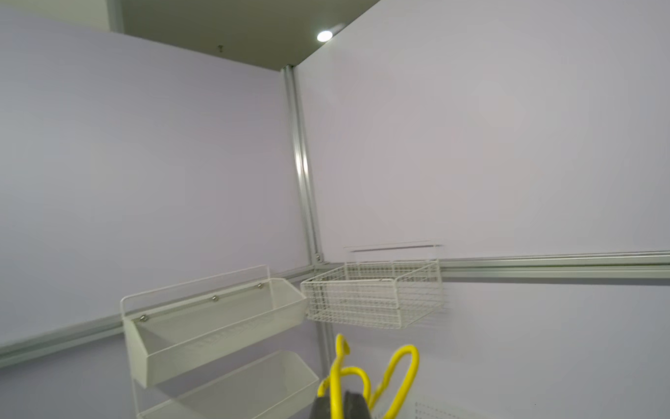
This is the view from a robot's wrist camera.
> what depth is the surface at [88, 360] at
Estimated at 0.571 metres.
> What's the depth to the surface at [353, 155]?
0.831 metres or so.
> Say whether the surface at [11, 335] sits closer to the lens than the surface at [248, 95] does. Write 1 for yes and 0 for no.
1
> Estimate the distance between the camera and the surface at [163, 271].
Its depth is about 0.677 metres.
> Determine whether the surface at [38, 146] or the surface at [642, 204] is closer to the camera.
The surface at [642, 204], I think.
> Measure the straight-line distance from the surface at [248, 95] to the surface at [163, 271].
My estimate is 0.458 metres.
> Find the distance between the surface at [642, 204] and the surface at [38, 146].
Estimated: 0.944 metres.
